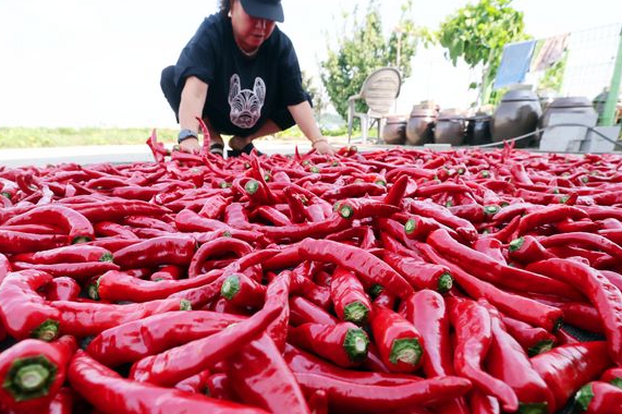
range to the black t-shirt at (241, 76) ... 2043 mm
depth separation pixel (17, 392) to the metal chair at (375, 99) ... 3754 mm
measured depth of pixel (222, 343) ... 594 mm
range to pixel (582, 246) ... 838 mm
